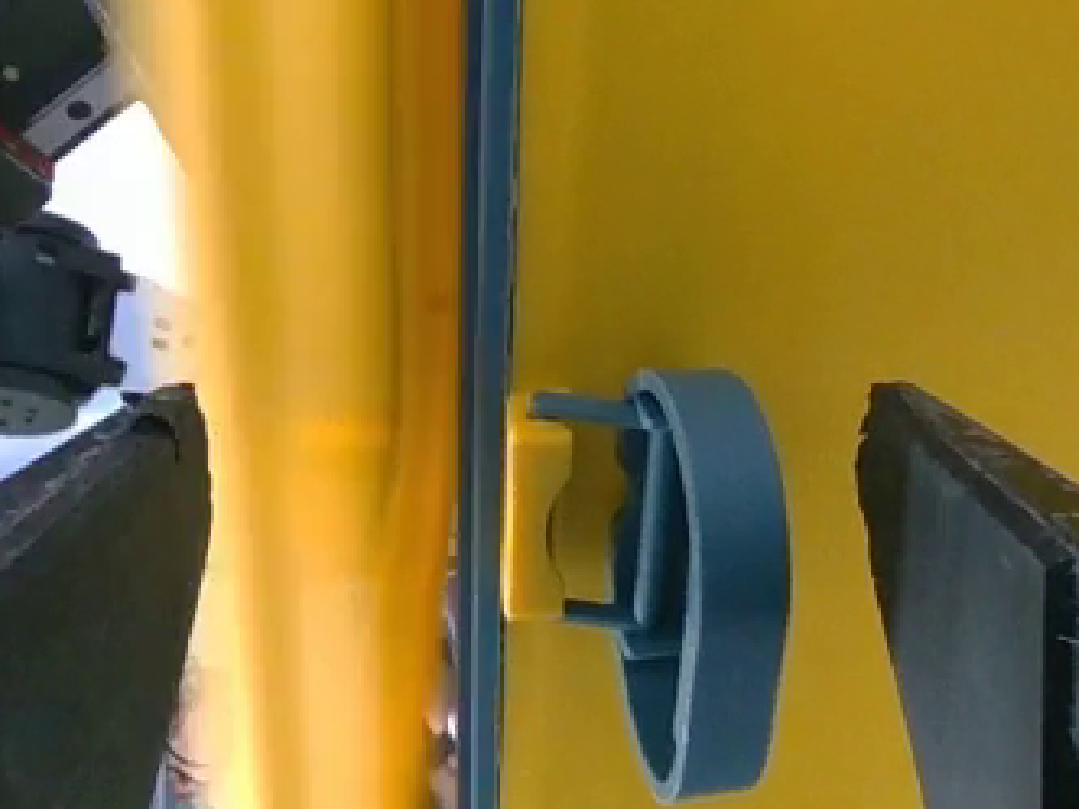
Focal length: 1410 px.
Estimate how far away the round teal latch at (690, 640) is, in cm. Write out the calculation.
Actual span ≈ 4.3 cm
Edge pixels: (644, 372), (717, 794)
Apparent span = √((717 - 644)² + (794 - 372)²) = 428 px
Distance = focal length × actual span / apparent span = 1410 × 4.3 / 428 = 14.2 cm
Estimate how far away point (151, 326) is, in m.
0.696
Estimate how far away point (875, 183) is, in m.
0.154
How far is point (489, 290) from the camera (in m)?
0.155
